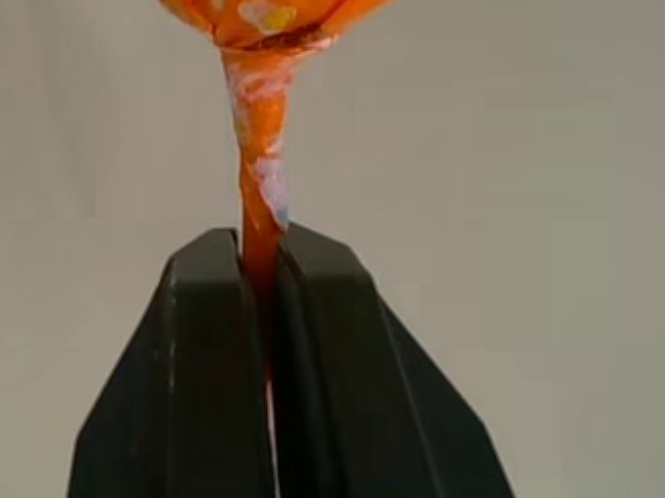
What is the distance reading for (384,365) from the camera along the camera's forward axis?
72mm

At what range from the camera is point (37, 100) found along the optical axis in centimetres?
16.5

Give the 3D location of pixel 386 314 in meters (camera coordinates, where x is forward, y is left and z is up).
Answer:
(0.078, -0.005, -0.006)

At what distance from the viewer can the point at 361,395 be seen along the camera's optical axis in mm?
68

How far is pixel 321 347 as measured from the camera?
2.85 inches

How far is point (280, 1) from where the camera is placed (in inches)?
3.50

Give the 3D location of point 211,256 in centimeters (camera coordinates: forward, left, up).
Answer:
(8.7, 1.3, -0.1)

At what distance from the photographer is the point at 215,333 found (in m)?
0.071

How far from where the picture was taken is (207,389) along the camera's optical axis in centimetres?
6.6

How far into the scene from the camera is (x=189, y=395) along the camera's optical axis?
6.5 centimetres

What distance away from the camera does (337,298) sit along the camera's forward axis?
7.8cm

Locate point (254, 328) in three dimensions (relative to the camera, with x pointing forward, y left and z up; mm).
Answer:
(73, 7, -7)

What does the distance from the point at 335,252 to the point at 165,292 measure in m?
0.020
